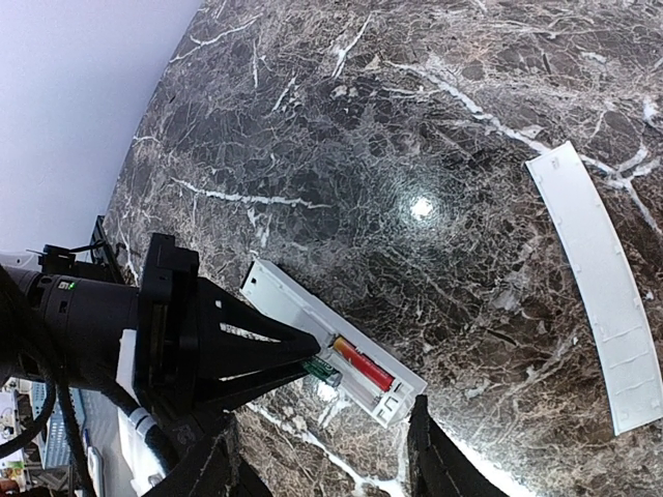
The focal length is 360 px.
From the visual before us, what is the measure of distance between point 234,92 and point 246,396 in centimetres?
33.4

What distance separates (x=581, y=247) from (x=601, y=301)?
1.12 inches

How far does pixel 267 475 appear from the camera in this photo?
0.24 metres

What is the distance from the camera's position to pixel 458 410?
17.0 centimetres

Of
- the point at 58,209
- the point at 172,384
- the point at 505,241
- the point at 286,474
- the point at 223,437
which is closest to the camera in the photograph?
the point at 223,437

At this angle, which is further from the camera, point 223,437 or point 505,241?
point 505,241

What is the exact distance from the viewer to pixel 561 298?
148mm

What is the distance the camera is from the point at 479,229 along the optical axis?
0.18 m

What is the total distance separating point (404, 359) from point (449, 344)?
29mm

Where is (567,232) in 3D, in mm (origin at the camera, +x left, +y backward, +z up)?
(-123, -149, 9)

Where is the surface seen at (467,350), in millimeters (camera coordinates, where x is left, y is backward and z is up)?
(-78, -175, -54)

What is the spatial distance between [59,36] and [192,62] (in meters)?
0.29

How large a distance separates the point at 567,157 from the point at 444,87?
9.5cm

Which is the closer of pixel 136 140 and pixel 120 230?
pixel 120 230

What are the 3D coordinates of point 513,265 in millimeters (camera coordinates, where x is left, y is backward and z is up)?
(-100, -167, -8)

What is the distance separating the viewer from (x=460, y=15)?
0.21 m

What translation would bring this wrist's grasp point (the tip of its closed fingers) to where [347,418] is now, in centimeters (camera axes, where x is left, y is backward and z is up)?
(-1.6, -11.9, -5.8)

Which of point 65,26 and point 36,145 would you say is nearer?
point 65,26

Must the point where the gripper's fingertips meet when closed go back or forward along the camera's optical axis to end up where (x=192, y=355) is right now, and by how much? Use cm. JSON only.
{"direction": "forward", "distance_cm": 4.7}

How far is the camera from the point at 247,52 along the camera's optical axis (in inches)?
14.95

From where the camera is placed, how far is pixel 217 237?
337 millimetres

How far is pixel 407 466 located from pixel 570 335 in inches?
4.66

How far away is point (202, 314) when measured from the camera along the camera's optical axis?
0.16m

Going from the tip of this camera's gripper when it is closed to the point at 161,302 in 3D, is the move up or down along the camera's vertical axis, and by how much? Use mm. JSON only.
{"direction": "up", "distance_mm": 31}

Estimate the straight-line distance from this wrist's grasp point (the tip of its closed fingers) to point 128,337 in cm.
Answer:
8.7

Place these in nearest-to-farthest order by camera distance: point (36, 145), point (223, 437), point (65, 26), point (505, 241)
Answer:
point (223, 437)
point (505, 241)
point (65, 26)
point (36, 145)

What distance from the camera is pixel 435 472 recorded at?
0.07 meters
